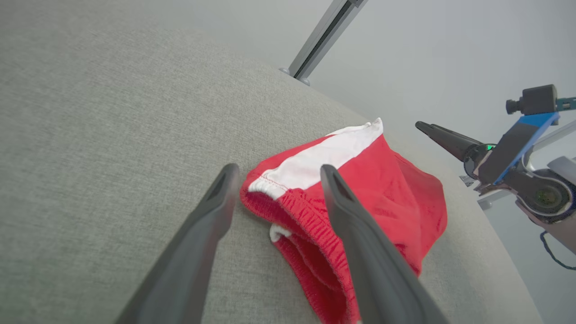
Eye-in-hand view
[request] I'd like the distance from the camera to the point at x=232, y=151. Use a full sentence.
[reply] The distance from the camera to the point at x=232, y=151 is 8in.
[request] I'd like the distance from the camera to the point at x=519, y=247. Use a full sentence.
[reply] The distance from the camera to the point at x=519, y=247 is 33in.
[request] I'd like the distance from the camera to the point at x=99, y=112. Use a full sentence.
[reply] The distance from the camera to the point at x=99, y=112 is 6in.
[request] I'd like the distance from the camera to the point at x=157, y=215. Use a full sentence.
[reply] The distance from the camera to the point at x=157, y=215 is 5in.
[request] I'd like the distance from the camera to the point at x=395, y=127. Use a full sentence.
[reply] The distance from the camera to the point at x=395, y=127 is 33in.
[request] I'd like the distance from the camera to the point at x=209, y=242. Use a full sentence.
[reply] The distance from the camera to the point at x=209, y=242 is 3in.
